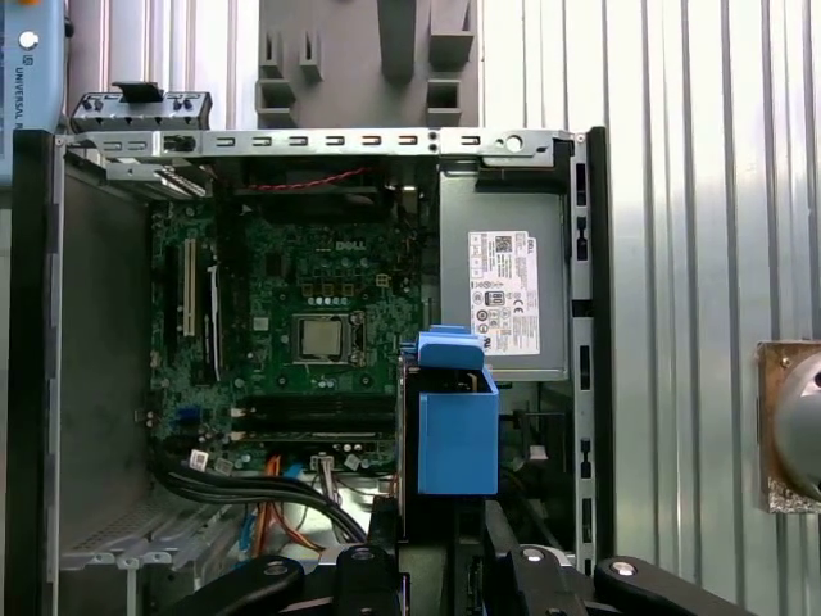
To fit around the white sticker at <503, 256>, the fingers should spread 0.042 m.
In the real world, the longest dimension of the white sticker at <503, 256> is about 0.077 m.
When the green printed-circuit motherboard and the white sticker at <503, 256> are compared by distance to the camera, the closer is the white sticker.
